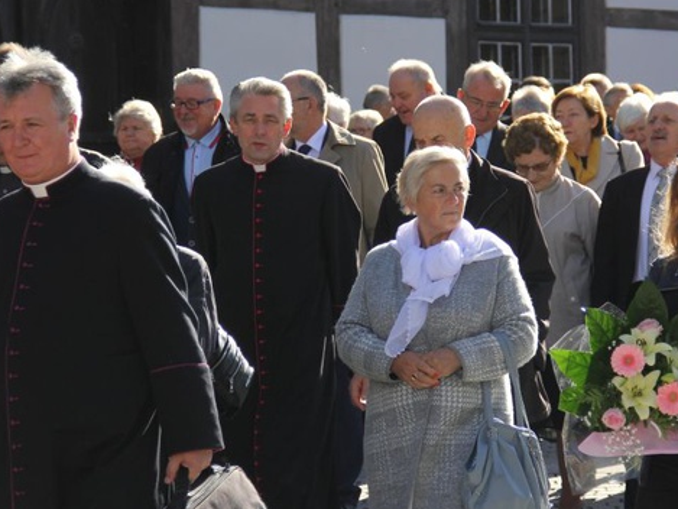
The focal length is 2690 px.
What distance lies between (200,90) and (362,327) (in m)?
4.76

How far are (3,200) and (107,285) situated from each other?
0.52m

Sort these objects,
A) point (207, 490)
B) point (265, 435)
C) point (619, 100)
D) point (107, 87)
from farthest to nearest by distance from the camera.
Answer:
point (107, 87) > point (619, 100) > point (265, 435) > point (207, 490)

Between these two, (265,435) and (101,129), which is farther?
(101,129)

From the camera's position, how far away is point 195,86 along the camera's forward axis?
13576 millimetres

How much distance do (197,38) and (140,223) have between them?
1463cm

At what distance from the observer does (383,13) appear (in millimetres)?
23465

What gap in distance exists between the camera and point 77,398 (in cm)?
701

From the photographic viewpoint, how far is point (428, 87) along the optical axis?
1415cm

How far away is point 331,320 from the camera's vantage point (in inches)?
428

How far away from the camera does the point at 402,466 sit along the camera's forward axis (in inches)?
344

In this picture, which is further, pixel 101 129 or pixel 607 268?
pixel 101 129

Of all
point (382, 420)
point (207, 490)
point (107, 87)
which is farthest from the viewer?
point (107, 87)

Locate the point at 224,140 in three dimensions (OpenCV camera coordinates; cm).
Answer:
(-57, -57, 1344)

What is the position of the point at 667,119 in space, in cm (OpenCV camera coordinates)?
(147, -60, 1201)

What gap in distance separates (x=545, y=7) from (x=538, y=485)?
1754cm

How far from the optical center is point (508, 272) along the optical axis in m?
8.86

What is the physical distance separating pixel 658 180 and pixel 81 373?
5.48 m

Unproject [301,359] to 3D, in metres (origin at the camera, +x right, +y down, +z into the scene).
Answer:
(-0.15, 0.42, 10.69)

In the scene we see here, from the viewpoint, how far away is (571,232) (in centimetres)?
1252

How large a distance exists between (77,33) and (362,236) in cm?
886

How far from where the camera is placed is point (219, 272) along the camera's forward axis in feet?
36.0

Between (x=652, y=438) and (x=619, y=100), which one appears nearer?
(x=652, y=438)
